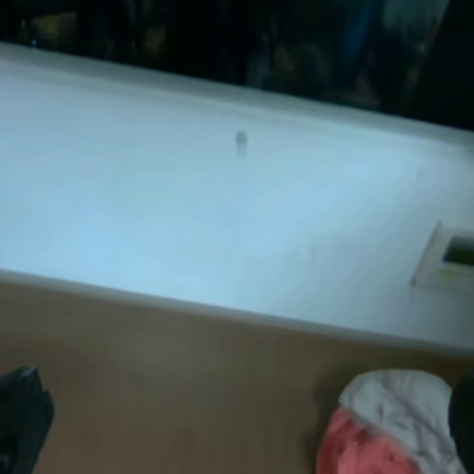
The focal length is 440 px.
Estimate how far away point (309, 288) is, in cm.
79.1
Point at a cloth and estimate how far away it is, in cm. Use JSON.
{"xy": [396, 399], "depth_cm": 59.1}
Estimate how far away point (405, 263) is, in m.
0.752
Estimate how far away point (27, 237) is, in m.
0.756
